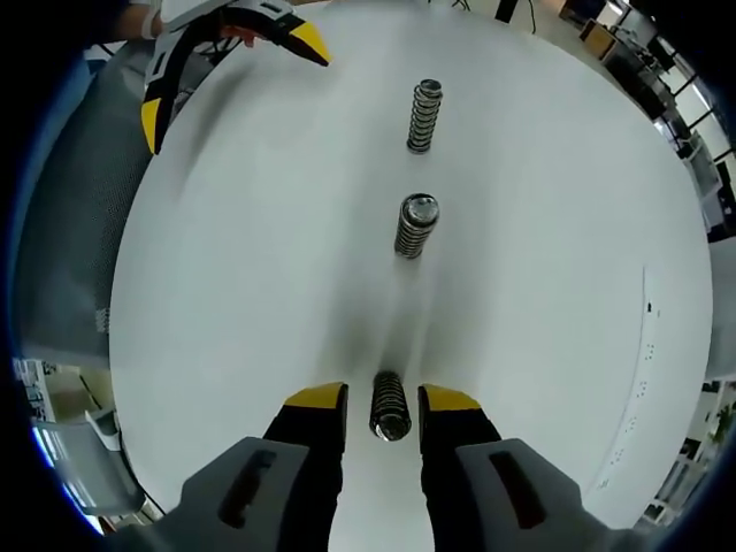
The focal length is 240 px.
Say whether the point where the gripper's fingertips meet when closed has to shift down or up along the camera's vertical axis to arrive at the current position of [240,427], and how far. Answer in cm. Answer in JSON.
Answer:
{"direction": "down", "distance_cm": 4.2}

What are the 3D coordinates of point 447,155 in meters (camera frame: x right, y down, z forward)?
(0.051, -0.091, 0.154)

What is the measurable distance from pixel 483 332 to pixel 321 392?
0.330ft

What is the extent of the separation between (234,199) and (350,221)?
3.69 inches

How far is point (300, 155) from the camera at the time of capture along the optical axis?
156 millimetres

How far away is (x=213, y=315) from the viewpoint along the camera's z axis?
5.62 inches

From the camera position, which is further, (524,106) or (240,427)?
(524,106)

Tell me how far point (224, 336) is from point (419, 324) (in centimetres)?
12.9

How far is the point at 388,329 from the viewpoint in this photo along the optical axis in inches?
5.52

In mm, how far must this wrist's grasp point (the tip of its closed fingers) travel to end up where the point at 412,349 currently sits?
31

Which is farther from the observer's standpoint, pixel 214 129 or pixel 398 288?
pixel 214 129

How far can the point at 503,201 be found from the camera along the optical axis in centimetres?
14.9

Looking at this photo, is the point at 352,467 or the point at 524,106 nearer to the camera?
the point at 352,467

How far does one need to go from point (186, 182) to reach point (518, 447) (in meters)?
0.279

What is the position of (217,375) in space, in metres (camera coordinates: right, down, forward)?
(-0.113, 0.066, 0.137)

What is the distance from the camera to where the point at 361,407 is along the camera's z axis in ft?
0.441

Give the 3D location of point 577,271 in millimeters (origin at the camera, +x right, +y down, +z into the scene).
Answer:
(155, -8, 142)

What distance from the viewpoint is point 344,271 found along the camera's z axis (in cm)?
14.5

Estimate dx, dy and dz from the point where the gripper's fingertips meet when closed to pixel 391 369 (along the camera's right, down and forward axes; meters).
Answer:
(0.004, -0.010, 0.012)

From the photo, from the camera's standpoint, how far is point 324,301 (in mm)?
143

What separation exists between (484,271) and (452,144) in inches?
3.85

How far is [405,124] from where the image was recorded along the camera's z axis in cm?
15.8

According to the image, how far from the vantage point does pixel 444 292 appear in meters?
0.142

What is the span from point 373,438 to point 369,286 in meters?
0.097

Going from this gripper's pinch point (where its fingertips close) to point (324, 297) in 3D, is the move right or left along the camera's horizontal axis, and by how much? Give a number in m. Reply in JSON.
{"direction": "left", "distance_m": 0.035}
